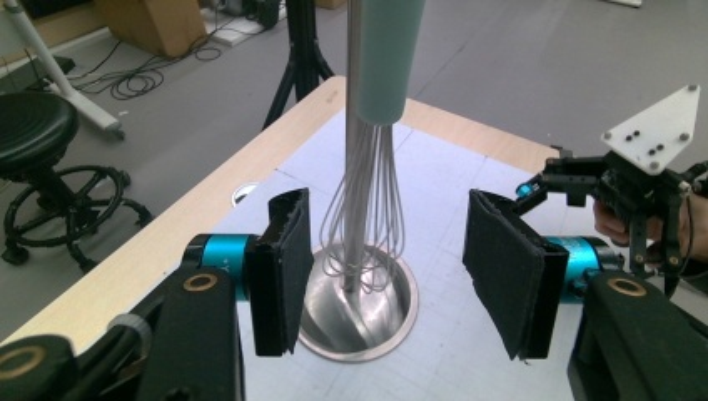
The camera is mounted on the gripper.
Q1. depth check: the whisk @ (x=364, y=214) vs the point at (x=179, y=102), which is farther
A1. I think the point at (x=179, y=102).

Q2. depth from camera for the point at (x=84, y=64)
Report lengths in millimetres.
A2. 1882 mm from the camera.

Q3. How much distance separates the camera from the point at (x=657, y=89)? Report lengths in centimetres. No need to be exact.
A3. Maybe 176 cm.

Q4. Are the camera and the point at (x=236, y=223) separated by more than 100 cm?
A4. no

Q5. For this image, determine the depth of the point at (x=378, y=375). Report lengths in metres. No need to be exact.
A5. The point at (x=378, y=375) sits about 0.35 m away.

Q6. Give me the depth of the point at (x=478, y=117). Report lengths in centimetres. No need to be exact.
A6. 158 cm from the camera.

